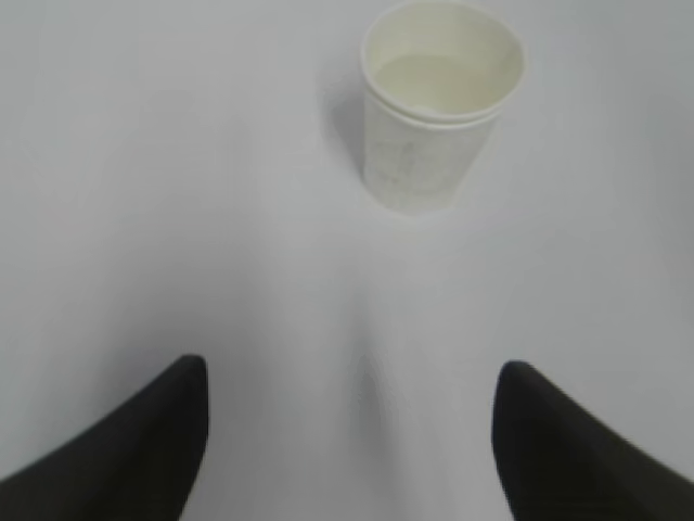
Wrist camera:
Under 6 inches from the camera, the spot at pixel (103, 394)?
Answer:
Nope.
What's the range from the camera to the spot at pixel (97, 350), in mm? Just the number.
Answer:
227
